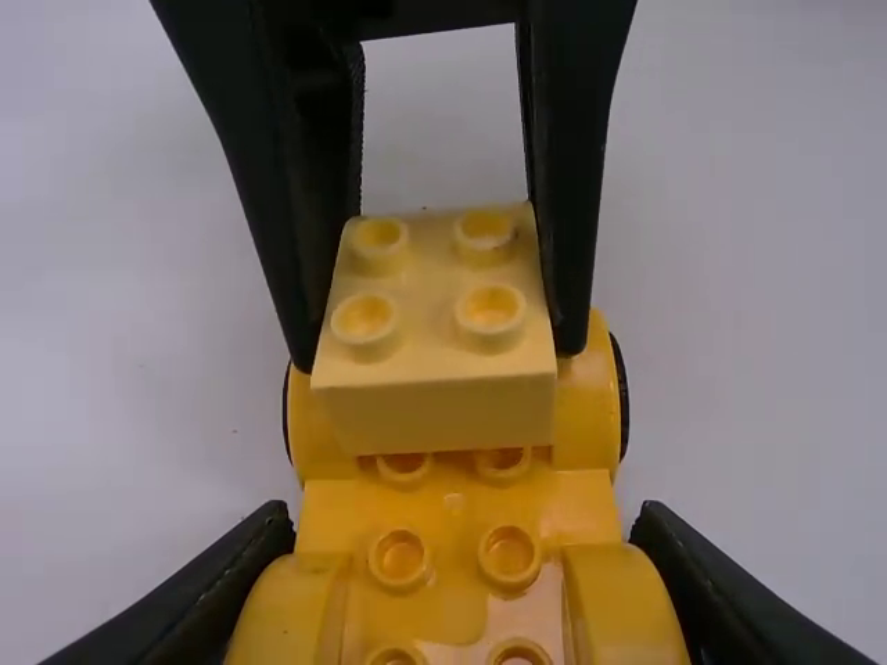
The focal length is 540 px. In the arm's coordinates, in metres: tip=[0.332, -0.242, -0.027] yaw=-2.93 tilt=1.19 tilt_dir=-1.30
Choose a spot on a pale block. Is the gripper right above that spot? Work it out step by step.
Pale block: pixel (435, 405)
Spot straight below the gripper: (458, 533)
Offset right in the image ≈ 0.001 m
Offset up in the image ≈ 0.007 m
Image right, in the arm's axes = (cos(yaw), sin(yaw)) = (cos(-2.93), sin(-2.93)) = (-0.978, -0.210)
Image up, in the arm's axes = (-sin(yaw), cos(yaw)) = (0.210, -0.978)
Move = offset right · image right + offset up · image up = 0.001 · (-0.978, -0.210) + 0.007 · (0.210, -0.978) = (0.000, -0.007) m
New position = tip + move = (0.332, -0.242) + (0.000, -0.007) = (0.332, -0.249) m
Length of the move = √(0.000² + (-0.007)²) = 0.007 m
Lined up (within 0.02 m)? 0.007 < 0.02, so yes
